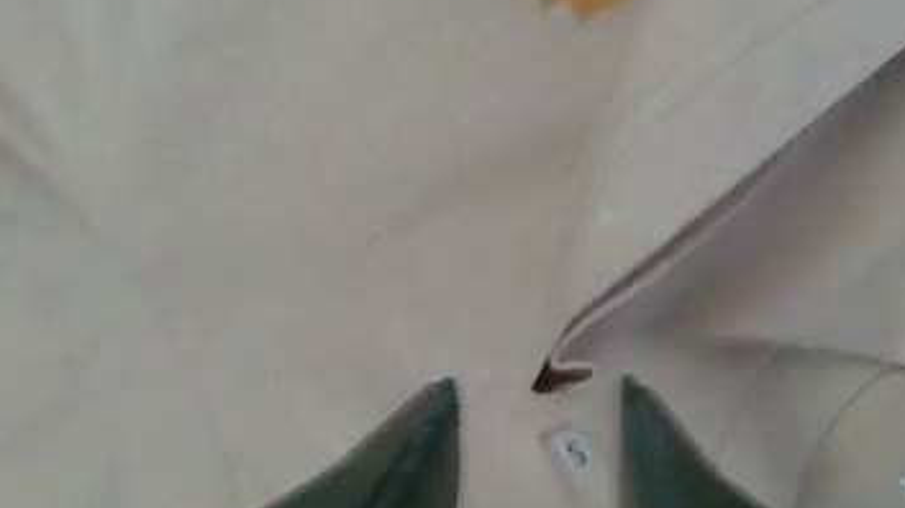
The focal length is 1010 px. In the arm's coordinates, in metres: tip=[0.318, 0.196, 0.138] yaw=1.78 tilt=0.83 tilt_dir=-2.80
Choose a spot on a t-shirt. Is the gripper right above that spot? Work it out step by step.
T-shirt: at (383, 32)
Where the gripper would land: (622, 326)
Offset right in the image ≈ -0.064 m
Offset up in the image ≈ 0.079 m
Image right, in the arm's axes = (cos(yaw), sin(yaw)) = (cos(1.78), sin(1.78)) = (-0.208, 0.978)
Image up, in the arm's axes = (-sin(yaw), cos(yaw)) = (-0.978, -0.208)
Move = offset right · image right + offset up · image up = -0.064 · (-0.208, 0.978) + 0.079 · (-0.978, -0.208) = (-0.064, -0.079) m
Goal = tip + move = (0.318, 0.196) + (-0.064, -0.079) = (0.254, 0.117) m
Length of the move = √((-0.064)² + (-0.079)²) = 0.102 m
Lined up (within 0.02 m)? 0.102 ≥ 0.02, so no
